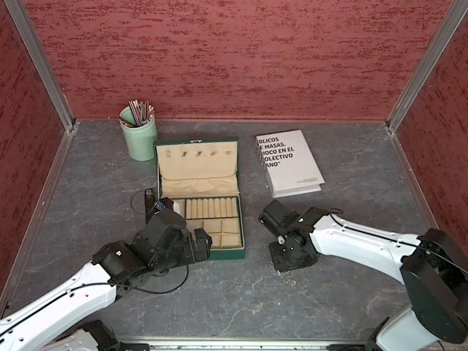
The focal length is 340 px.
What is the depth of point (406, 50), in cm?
104.7
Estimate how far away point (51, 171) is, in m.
1.152
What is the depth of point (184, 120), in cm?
126.2
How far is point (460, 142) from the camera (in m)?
0.939
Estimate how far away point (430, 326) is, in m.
0.483
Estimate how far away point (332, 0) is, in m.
0.919
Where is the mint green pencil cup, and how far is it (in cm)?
(141, 140), 103.2 cm
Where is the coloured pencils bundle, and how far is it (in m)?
(141, 112), 1.061 m
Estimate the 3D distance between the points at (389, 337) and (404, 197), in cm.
54.0
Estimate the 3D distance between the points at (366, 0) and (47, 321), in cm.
101.4
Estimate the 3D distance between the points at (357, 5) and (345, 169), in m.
0.491
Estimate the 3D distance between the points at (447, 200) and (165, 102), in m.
0.941
